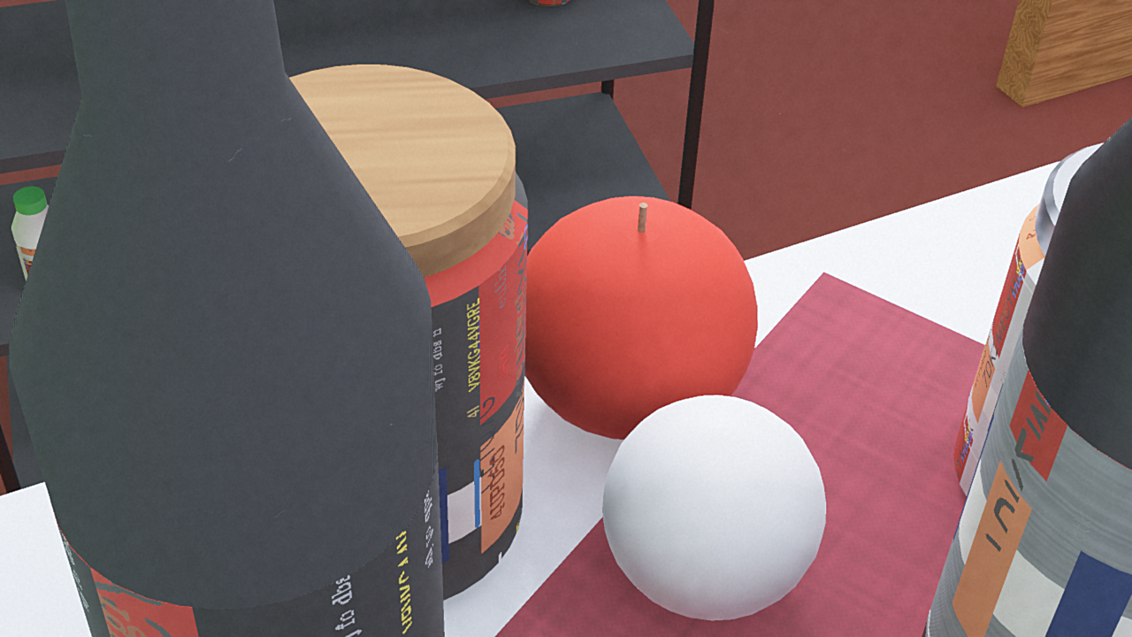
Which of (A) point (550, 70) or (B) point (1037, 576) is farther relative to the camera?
(A) point (550, 70)

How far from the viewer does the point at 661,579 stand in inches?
16.83

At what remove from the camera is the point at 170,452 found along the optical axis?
9.85 inches

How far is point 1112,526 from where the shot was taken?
319 mm

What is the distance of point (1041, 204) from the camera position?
0.431 meters

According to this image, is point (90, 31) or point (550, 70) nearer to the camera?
point (90, 31)

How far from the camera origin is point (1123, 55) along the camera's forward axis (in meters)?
2.335

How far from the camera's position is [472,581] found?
458 mm

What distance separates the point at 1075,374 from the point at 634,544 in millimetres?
156

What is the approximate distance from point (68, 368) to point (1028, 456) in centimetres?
20.1

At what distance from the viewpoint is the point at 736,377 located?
485mm

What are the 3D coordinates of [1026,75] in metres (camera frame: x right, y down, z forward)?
(0.687, -0.362, 2.273)

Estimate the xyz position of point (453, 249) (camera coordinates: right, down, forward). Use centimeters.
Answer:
(-2.7, -1.7, 37.1)

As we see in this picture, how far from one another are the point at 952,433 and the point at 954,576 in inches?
5.72

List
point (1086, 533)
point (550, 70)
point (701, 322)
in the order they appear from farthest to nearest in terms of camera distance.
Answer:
point (550, 70)
point (701, 322)
point (1086, 533)

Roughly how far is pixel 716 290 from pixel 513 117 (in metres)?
1.397

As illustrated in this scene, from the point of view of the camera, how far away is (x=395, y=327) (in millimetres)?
267

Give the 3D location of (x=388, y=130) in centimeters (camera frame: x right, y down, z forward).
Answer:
(-4.6, -4.8, 39.2)

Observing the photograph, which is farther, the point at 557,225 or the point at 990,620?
the point at 557,225

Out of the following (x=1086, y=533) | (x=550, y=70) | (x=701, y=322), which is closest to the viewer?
(x=1086, y=533)

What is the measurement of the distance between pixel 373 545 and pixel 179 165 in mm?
85

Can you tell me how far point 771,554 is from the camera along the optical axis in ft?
1.382

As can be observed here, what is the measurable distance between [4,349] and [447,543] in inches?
48.12
